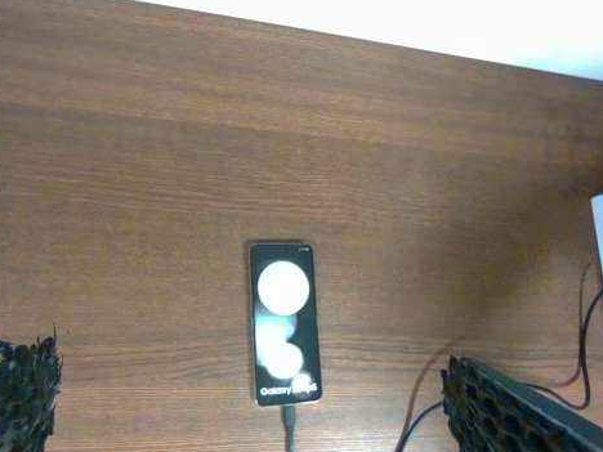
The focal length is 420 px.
From where the picture was taken, the white wall near (492, 22) is about 21.9 inches away.
A straight line from the surface at (425, 392) to the white wall near (492, 22) would be 18.2 inches long.
From the viewpoint of this photo, the surface at (135, 425) is 14.8 inches away.
Seen from the camera, the surface at (228, 285) lies at a depth of 17.2 inches.
Of the surface at (425, 392) and the surface at (555, 416), the more remote from the camera is the surface at (425, 392).
The surface at (433, 314) lies at a distance from the surface at (146, 62) of about 17.4 inches.
